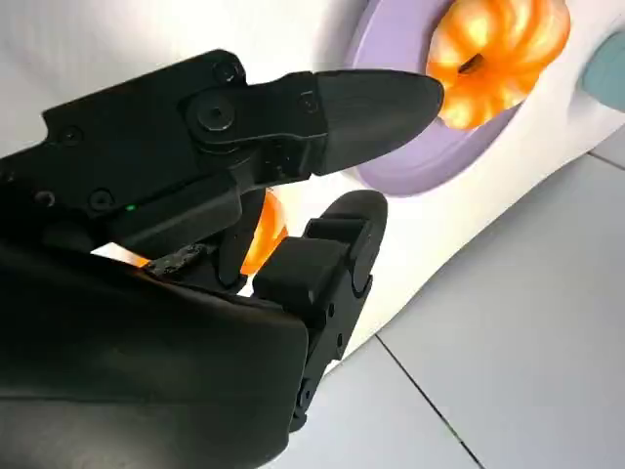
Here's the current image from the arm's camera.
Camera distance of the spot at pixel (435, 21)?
That's 21.6 centimetres.
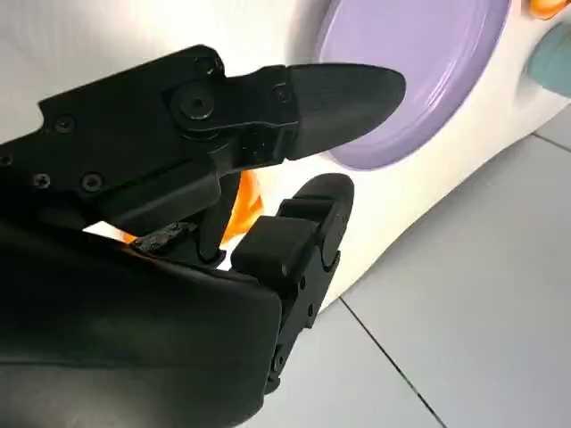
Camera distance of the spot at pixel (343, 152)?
That's 27.8 centimetres.
